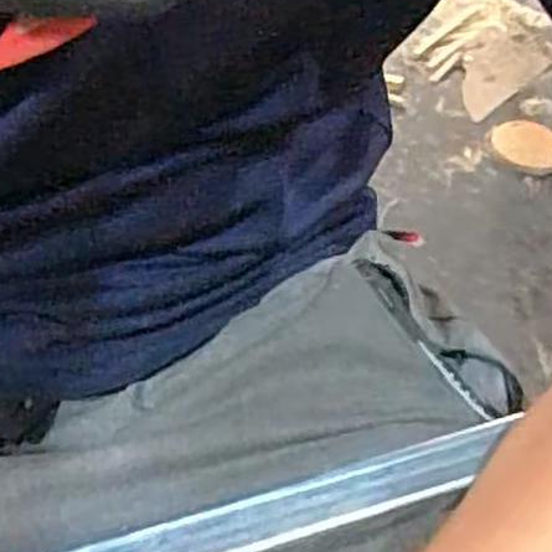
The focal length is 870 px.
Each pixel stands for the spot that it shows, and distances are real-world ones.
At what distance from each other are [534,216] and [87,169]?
2.290 ft

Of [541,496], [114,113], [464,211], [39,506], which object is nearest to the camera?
[541,496]

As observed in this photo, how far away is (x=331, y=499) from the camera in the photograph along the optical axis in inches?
11.71

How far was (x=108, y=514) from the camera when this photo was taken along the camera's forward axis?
368 mm

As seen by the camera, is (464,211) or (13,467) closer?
(13,467)

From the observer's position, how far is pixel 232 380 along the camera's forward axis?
0.391 meters

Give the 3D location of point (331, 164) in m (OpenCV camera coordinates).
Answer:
(0.029, -0.058, 0.453)

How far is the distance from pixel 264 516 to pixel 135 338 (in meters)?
0.150

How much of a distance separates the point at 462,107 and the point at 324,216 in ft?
2.116

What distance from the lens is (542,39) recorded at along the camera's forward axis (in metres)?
1.160

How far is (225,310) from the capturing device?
43.0 centimetres

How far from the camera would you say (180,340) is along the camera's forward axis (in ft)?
1.394

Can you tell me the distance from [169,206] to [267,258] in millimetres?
64

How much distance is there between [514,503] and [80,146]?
195mm

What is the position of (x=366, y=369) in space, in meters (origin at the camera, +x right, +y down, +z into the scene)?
(0.039, 0.040, 0.390)

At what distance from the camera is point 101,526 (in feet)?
1.201

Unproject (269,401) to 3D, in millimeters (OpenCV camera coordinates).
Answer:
(-3, 54, 385)

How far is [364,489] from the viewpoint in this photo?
0.302 metres

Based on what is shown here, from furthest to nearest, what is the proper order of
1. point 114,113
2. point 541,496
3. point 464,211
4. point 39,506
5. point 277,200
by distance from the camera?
point 464,211 → point 277,200 → point 39,506 → point 114,113 → point 541,496

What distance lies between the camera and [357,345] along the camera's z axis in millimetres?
394

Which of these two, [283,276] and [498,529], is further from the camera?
[283,276]

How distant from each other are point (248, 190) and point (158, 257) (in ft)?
0.177

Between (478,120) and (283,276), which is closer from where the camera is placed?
(283,276)
